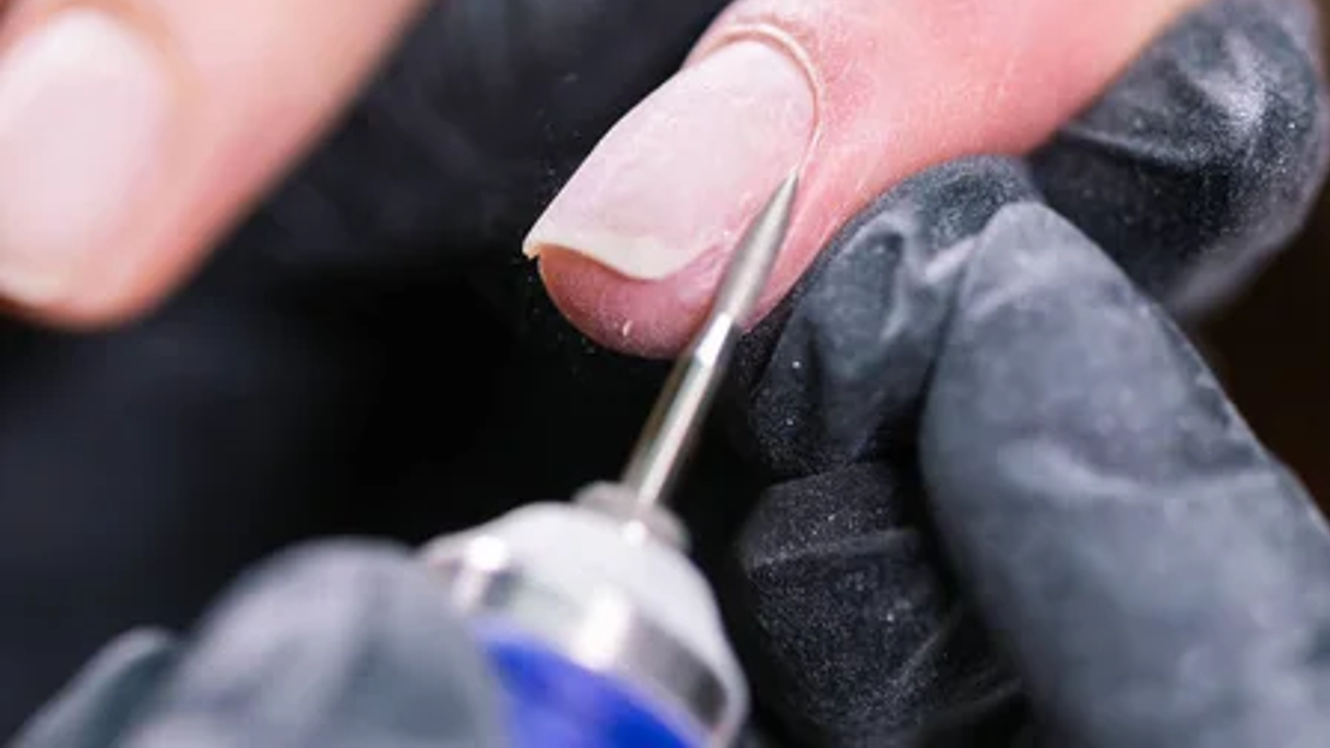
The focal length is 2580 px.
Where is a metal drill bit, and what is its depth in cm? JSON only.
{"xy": [708, 354], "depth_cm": 11.1}
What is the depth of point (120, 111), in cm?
15.0
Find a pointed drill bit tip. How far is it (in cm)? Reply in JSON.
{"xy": [758, 253], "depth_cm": 11.5}
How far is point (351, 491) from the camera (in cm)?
17.0
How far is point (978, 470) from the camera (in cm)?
11.1
